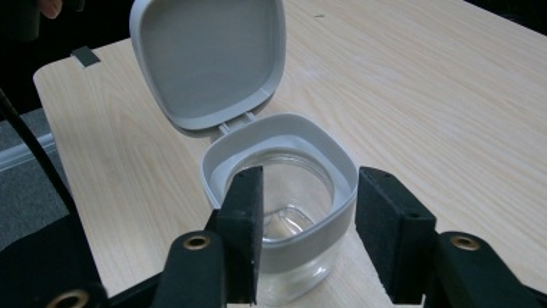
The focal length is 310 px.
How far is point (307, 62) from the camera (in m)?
0.39
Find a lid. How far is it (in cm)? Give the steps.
Position in the image: (208, 42)
Endpoints: (139, 64), (283, 64)
Apparent size = 283 - 139 = 144 px
Real size ≈ 7.8 cm
Distance = focal length * real size / apparent size = 310 * 7.8 / 144 = 16.8 cm
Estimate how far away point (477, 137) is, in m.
0.31
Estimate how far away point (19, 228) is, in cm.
94.5
